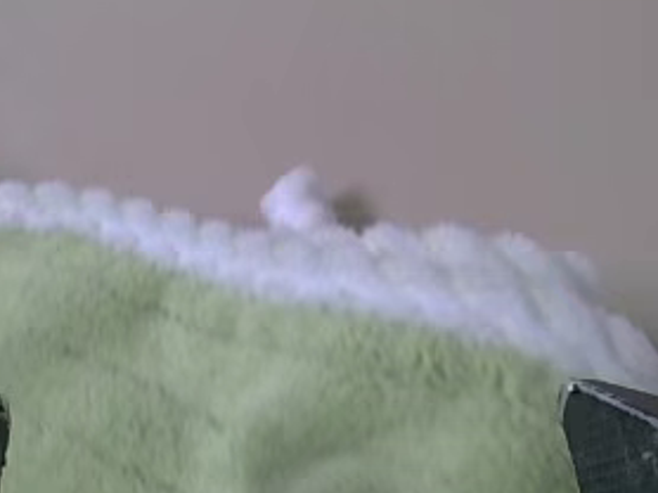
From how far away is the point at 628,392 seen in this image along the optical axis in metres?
0.10

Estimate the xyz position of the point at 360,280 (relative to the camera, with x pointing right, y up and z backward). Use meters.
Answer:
(0.004, -0.005, -0.128)

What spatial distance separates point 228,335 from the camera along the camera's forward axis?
0.454ft

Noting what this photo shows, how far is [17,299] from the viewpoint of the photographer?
0.15 meters

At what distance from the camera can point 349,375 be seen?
12.6cm

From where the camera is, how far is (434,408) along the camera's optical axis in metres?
0.12

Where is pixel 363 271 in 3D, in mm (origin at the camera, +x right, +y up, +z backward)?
(4, -4, -131)

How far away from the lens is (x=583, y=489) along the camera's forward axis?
96 millimetres

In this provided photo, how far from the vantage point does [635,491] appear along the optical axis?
0.289ft

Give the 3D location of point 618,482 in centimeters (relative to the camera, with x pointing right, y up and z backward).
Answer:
(2.7, -2.3, -9.1)

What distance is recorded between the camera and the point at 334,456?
0.12m

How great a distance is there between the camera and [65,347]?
141mm
